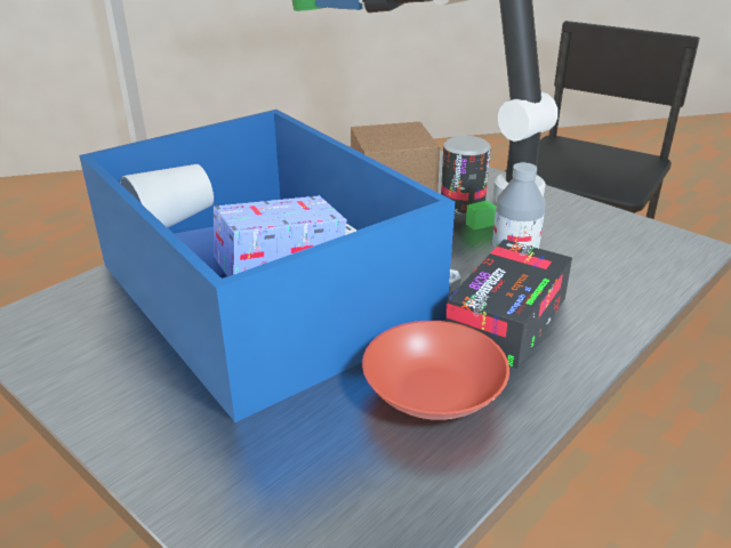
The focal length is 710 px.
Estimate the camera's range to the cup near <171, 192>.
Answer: 90.0 centimeters.
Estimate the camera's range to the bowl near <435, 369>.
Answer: 81.7 centimeters.
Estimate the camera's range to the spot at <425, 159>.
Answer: 114.5 centimeters.
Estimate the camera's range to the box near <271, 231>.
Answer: 74.9 centimeters.
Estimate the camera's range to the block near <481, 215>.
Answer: 109.7 centimeters.
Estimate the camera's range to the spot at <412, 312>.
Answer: 85.2 centimeters.
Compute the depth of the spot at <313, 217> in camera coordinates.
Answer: 78.3 centimeters.
